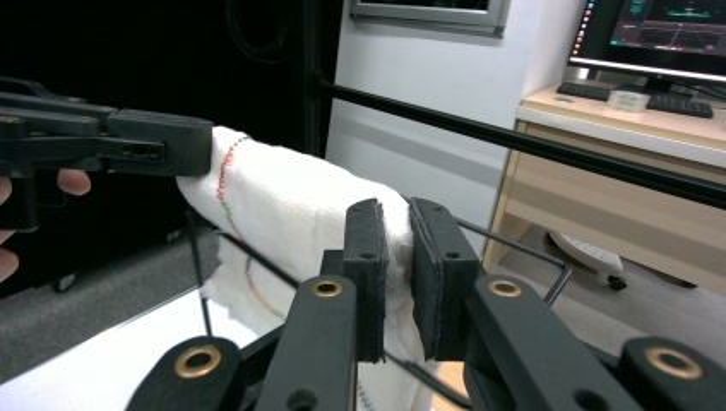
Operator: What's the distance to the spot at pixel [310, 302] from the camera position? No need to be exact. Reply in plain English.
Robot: Close to 6 cm.
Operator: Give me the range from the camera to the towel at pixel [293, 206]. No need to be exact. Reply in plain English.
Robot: The depth is 13 cm.
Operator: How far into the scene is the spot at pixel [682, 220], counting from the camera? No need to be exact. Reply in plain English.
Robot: Around 105 cm.
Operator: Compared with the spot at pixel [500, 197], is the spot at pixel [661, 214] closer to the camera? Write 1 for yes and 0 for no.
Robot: 1
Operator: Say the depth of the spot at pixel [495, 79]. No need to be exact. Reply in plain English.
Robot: That's 121 cm.
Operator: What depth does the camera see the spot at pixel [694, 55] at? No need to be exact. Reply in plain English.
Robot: It's 119 cm away.
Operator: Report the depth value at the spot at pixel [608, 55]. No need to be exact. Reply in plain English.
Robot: Maybe 134 cm.
